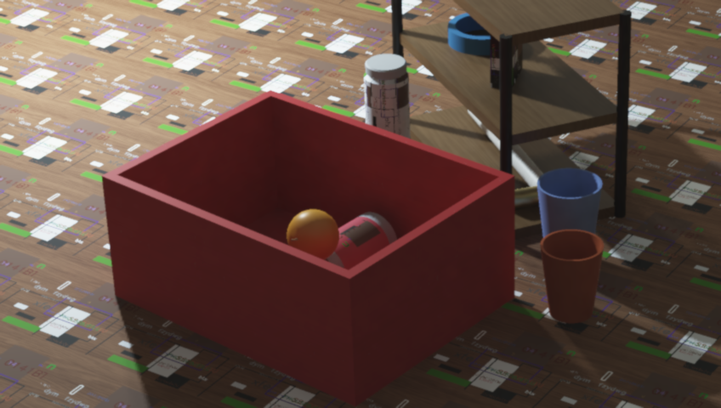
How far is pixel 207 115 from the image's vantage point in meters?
2.967

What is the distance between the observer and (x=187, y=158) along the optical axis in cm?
253.5

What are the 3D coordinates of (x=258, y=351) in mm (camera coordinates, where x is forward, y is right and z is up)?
(2374, -121, -174)

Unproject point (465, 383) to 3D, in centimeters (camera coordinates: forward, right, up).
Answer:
(232.4, 12.1, -20.8)

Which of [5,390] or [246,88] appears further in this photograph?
[246,88]

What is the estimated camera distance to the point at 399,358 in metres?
2.331

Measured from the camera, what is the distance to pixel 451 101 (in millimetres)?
2976

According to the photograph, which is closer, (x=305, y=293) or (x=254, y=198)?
(x=305, y=293)

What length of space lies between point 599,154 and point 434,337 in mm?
551

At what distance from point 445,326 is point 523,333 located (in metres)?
0.099

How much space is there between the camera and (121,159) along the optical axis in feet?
9.358

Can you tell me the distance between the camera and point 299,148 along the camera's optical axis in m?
2.626

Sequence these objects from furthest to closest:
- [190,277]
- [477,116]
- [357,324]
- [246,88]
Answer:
[246,88] → [477,116] → [190,277] → [357,324]

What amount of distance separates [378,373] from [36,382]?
15.90 inches

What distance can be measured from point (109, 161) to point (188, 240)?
0.502m

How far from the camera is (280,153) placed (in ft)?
8.716

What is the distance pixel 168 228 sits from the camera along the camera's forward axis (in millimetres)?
2395
